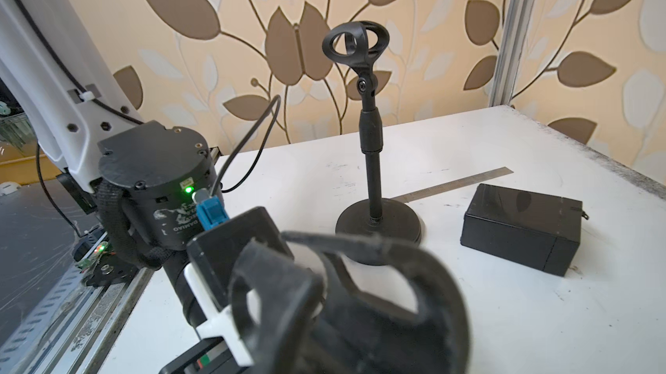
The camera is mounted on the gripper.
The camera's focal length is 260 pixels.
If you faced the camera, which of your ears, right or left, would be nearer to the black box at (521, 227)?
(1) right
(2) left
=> (2)
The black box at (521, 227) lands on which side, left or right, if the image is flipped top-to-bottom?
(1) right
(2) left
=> (1)
